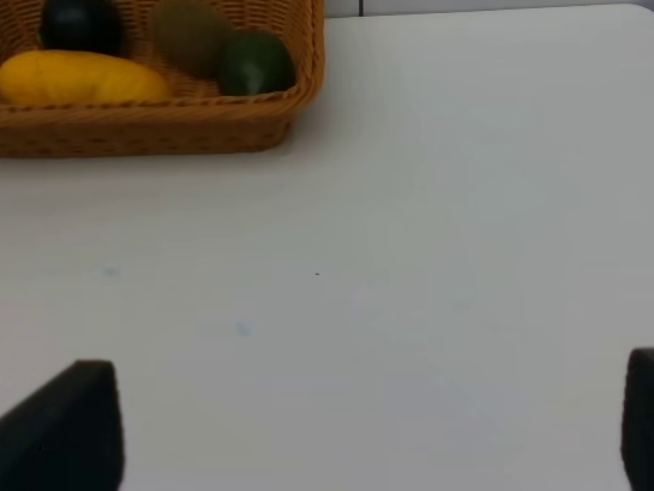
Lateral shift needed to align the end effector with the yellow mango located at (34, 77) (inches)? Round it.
Approximately 8 in left.

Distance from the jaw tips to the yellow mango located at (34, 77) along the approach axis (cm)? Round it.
39 cm.

